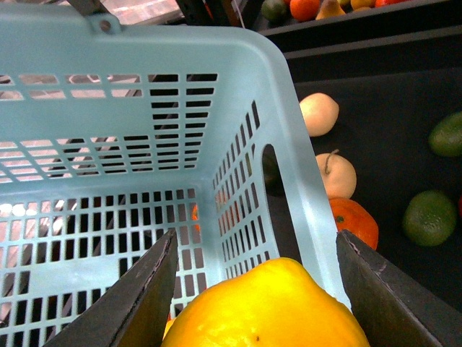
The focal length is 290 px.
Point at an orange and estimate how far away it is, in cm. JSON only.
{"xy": [300, 12], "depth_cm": 86.6}
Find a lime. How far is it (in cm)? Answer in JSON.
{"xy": [430, 215], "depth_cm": 38.3}
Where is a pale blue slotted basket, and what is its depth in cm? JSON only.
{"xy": [135, 126], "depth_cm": 26.0}
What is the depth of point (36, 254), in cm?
30.2
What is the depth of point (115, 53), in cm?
19.5
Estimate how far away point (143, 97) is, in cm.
23.3
